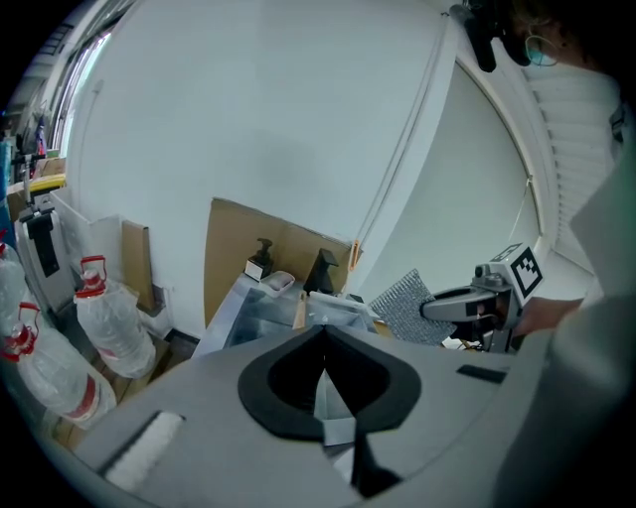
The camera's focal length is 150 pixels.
Please report the distance between the lens and the scrubber at (405, 304).
[a] 0.128 meters
[b] 0.308 meters
[c] 0.199 meters
Answer: [c] 0.199 meters
What is the distance between the camera and pixel (226, 210)?
[a] 0.491 meters
[b] 0.719 meters
Answer: [a] 0.491 meters
What's the z-distance of the pan at (340, 306) from the camera?
[a] 1.128 meters
[b] 0.257 meters
[c] 0.538 meters
Answer: [c] 0.538 meters
How far do you reckon the pan at (340, 306) is from the scrubber at (405, 304)?
[a] 0.183 meters
[b] 0.365 meters
[c] 0.092 meters
Answer: [b] 0.365 meters
How far from the camera would you say pixel (362, 212) is?
[a] 0.569 meters
[b] 1.117 meters
Answer: [a] 0.569 meters
Depth reading at pixel (206, 149)?
[a] 1.908 meters
[b] 0.880 meters
[c] 0.406 meters
[d] 4.134 meters
Answer: [c] 0.406 meters
Determine the distance from pixel (267, 153) to pixel (331, 179).
[a] 0.243 meters
[b] 0.125 meters
Answer: [a] 0.243 meters
I'm checking: pixel (295, 241) further than 0.41 meters from the camera?
[a] Yes
[b] No
Answer: [a] Yes
